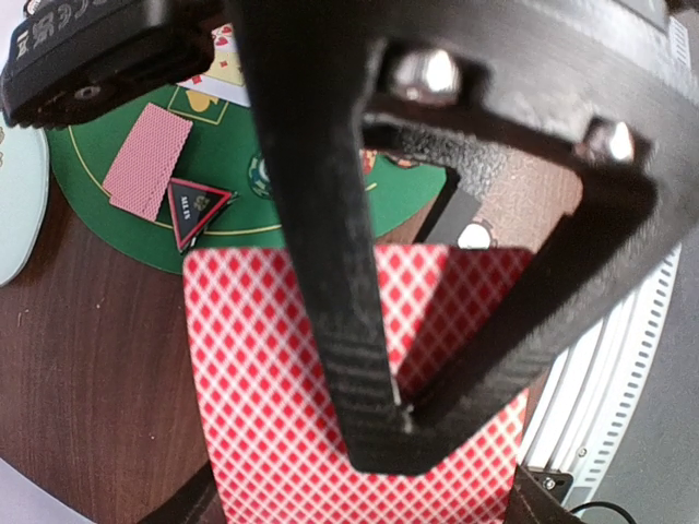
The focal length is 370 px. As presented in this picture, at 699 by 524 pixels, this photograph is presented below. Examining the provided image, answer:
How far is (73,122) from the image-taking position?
8.0 cm

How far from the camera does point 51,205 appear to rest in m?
0.275

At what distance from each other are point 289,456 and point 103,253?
1.022ft

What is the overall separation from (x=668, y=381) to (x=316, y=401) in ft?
1.415

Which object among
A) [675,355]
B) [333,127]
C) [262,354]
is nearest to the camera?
[333,127]

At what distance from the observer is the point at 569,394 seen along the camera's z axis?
29.4 centimetres

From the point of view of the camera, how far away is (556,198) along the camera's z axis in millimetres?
287

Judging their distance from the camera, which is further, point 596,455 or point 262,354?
point 596,455

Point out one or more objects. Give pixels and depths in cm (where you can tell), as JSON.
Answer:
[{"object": "red-black triangle marker", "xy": [197, 210], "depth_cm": 26.8}, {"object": "worktop", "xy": [98, 360], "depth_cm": 28.2}, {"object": "green mat", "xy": [224, 147], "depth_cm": 27.6}, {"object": "single pink card", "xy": [149, 175], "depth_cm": 26.8}, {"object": "pale plate", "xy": [16, 207]}]

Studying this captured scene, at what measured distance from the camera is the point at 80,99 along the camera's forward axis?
0.225 feet

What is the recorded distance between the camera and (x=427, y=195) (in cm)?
28.3

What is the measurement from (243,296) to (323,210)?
1.02 inches

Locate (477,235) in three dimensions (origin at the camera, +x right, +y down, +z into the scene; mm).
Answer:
(94, -30, 281)

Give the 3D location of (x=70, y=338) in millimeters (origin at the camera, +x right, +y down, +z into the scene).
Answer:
(-283, 65, 280)

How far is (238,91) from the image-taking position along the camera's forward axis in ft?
0.899

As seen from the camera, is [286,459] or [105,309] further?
[105,309]

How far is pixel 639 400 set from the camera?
0.966ft

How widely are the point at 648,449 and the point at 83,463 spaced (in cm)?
63.1
